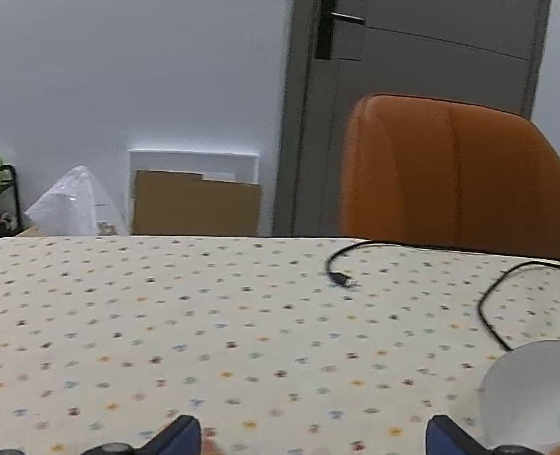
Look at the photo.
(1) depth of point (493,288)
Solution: Approximately 45.9 cm.
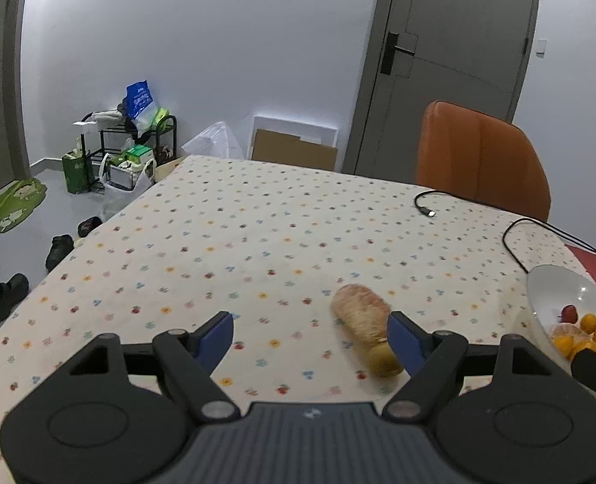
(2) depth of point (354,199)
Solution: Approximately 43.7 cm.
